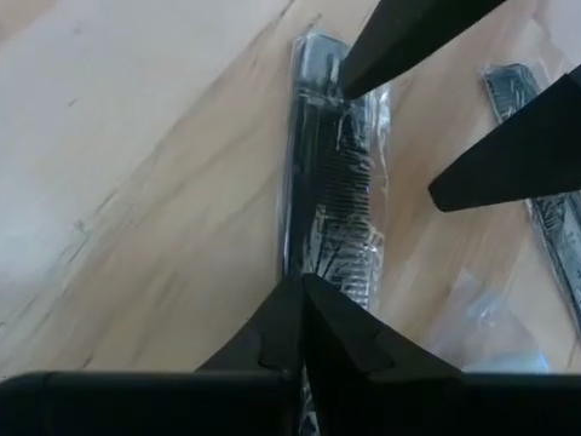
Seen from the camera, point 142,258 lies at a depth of 10 cm.
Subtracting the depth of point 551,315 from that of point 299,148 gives -4 cm.
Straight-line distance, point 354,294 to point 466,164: 6 cm.
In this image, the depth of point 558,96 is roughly 13 cm.
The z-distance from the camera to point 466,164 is 13 cm.
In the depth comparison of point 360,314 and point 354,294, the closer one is point 360,314.
